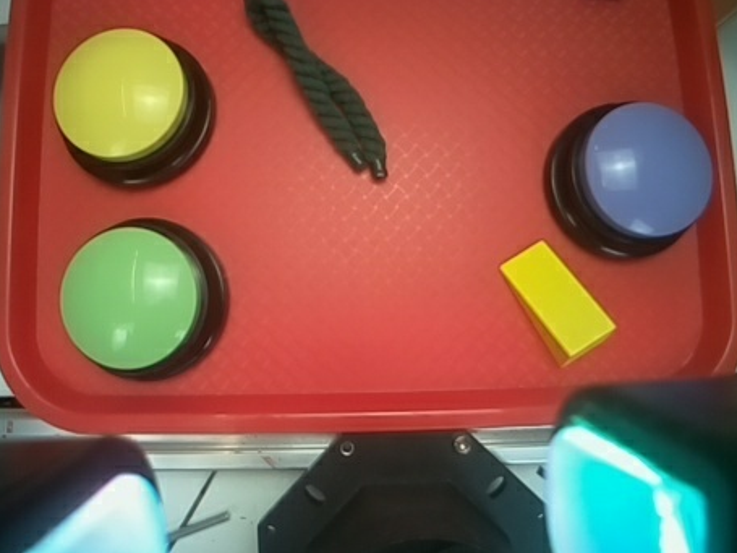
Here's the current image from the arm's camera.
[request] What depth would a depth sensor at the camera report for the red tray @ (353,385)? Answer in m. Round it.
[reply] About 0.29 meters
[request] At which pixel can you see the green button, and how far away, in m?
[reply] (127,297), 0.26 meters
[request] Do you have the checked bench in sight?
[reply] No
